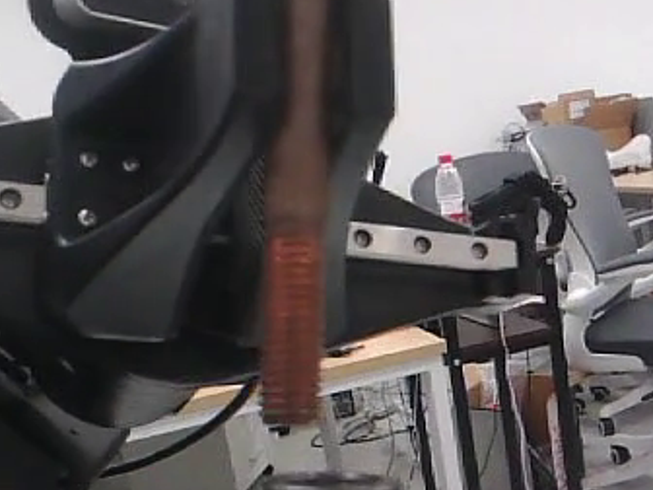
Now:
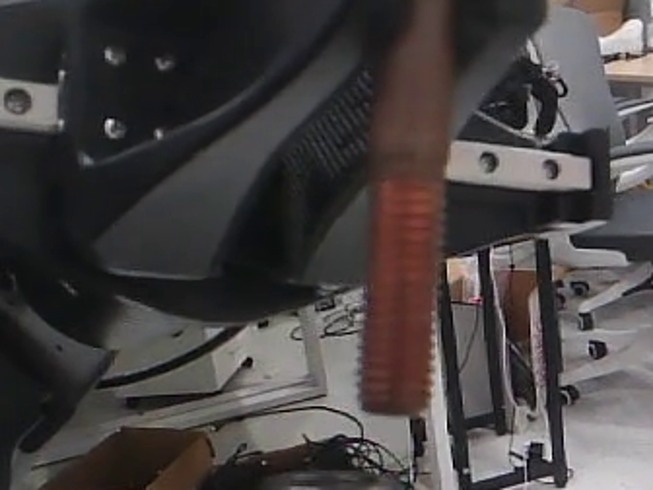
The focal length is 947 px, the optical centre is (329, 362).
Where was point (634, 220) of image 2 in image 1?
[649, 325]
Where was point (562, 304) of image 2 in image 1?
[582, 409]
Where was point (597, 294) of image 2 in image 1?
[617, 399]
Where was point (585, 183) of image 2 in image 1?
moved
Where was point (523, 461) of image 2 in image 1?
out of view
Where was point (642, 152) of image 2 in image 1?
out of view
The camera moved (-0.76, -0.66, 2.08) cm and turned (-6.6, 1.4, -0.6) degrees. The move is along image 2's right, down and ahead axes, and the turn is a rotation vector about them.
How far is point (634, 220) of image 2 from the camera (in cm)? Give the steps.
In image 1: (649, 325)
Lens distortion: small
Corrected for the turn = (649, 325) rotated by (6.6, -1.4, 0.6) degrees = (628, 219)
Shift in x = 628 - 634 = -6 px, too small to triangulate
Depth by eye: about 250.8 cm
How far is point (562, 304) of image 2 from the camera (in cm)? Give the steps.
In image 1: (582, 409)
Lens distortion: small
Corrected for the turn = (582, 409) rotated by (6.6, -1.4, 0.6) degrees = (558, 302)
Shift in x = 558 - 562 = -4 px, too small to triangulate
Depth by eye: about 326.2 cm
